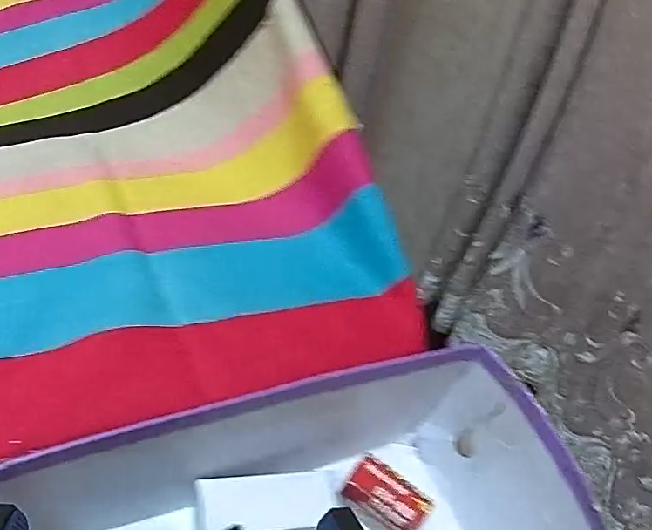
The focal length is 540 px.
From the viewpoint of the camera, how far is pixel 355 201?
363 millimetres

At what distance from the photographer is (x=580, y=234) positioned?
879 mm

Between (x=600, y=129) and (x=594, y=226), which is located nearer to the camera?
(x=600, y=129)

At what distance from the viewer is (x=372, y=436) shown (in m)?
0.359

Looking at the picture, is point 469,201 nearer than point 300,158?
No

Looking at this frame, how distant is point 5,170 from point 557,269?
0.878 m

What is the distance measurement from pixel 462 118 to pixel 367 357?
72.9cm

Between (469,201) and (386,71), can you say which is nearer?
(386,71)

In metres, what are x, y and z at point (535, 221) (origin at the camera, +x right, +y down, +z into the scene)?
(0.375, -0.089, 0.905)

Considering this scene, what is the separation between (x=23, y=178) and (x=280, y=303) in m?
0.216

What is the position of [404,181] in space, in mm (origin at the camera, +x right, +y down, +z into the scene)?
(147, -152, 966)

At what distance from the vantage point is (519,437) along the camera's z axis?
0.317 meters

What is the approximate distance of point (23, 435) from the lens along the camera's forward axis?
0.671 feet

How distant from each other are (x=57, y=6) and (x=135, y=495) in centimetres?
53.6

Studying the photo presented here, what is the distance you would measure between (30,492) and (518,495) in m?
0.293

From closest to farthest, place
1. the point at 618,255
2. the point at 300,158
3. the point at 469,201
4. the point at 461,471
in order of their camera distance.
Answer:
the point at 461,471 < the point at 300,158 < the point at 618,255 < the point at 469,201

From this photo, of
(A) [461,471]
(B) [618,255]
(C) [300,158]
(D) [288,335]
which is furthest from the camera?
(B) [618,255]

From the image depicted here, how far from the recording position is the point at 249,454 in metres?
0.291

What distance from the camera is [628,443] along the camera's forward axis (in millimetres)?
834

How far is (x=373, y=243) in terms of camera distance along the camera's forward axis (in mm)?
357

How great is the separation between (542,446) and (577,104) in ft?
2.276

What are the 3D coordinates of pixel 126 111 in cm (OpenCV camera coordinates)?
(-16.7, -14.3, 44.5)

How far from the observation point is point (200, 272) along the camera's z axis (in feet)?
1.050
